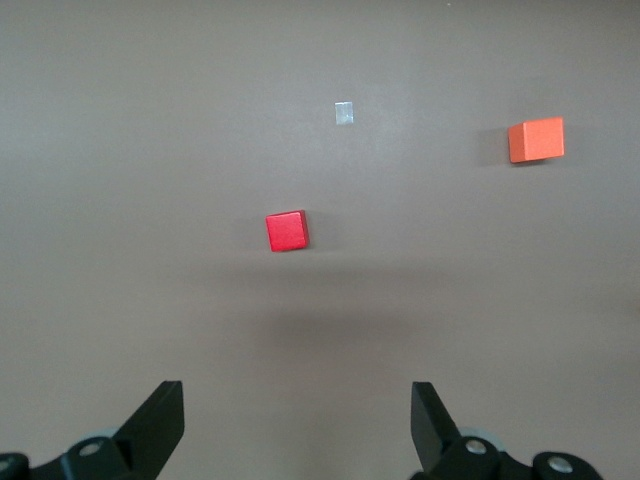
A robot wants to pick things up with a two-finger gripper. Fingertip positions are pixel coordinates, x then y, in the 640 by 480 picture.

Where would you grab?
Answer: [[264, 234], [313, 226]]

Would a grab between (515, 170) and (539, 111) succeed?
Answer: Yes

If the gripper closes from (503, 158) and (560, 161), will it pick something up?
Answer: Yes

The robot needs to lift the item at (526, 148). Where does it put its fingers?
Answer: [[532, 117], [538, 164]]

